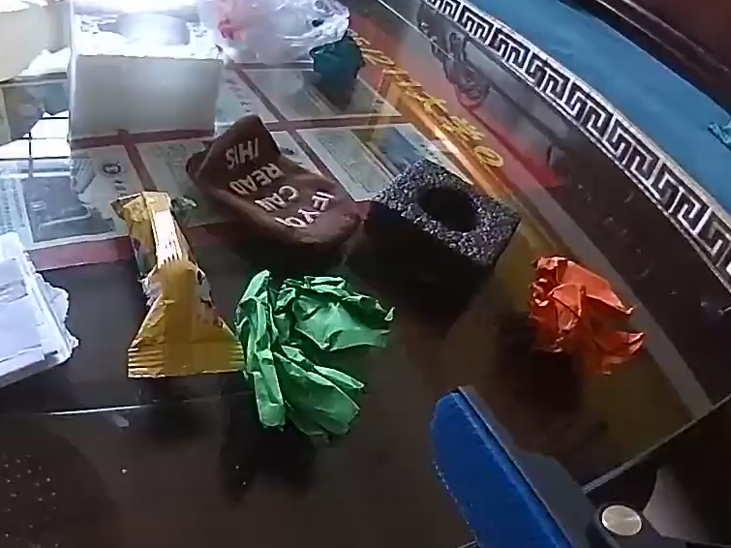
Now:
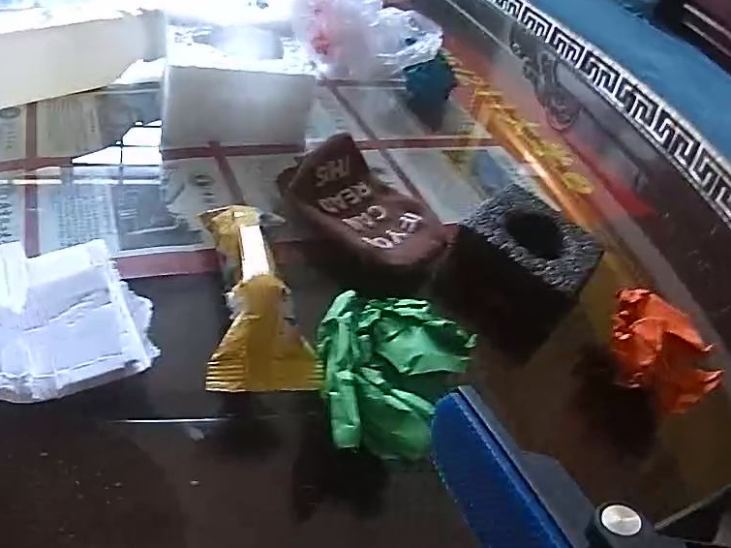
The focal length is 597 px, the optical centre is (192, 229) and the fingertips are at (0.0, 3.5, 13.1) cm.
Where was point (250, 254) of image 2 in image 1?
[163, 239]
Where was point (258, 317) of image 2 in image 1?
[175, 301]
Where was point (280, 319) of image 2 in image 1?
[196, 302]
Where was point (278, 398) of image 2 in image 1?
[200, 381]
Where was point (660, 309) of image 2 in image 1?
[579, 275]
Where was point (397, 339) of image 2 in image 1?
[315, 316]
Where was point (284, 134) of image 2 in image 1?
[192, 119]
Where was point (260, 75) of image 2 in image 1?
[167, 61]
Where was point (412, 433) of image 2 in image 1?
[337, 408]
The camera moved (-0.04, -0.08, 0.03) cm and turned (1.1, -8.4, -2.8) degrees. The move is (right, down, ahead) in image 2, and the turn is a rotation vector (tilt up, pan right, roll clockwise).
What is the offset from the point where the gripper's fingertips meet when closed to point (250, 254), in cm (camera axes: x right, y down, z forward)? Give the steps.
Match in image 1: (163, 239)
Lens distortion: small
Without the rotation = (163, 239) rotated by (-1.1, 8.4, 2.8) degrees = (250, 251)
Disparity in y = 251 − 254 = -3 px, too small to triangulate
Depth ≈ 21.7 cm
Right of the camera = (x − centre x) × depth / focal length = (250 − 192) × 21.7 / 597 = 2.1 cm
Down from the camera = (y − centre y) × depth / focal length = (254 − 229) × 21.7 / 597 = 0.9 cm
From the fingertips = (right, down, depth) − fingertips = (2.1, 0.9, 21.7) − (0.0, 3.5, 13.1) = (2.1, -2.6, 8.6) cm
Between the fingers? no
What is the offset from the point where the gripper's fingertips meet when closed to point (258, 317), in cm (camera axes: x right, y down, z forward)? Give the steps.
Match in image 1: (175, 301)
Lens distortion: small
Without the rotation = (175, 301) rotated by (-1.1, 8.4, 2.8) degrees = (259, 314)
Disparity in y = 314 − 317 = -3 px, too small to triangulate
Depth ≈ 19.8 cm
Right of the camera = (x − centre x) × depth / focal length = (258 − 192) × 19.8 / 597 = 2.2 cm
Down from the camera = (y − centre y) × depth / focal length = (317 − 229) × 19.8 / 597 = 2.9 cm
From the fingertips = (right, down, depth) − fingertips = (2.2, 2.9, 19.8) − (0.0, 3.5, 13.1) = (2.2, -0.6, 6.7) cm
Between the fingers? no
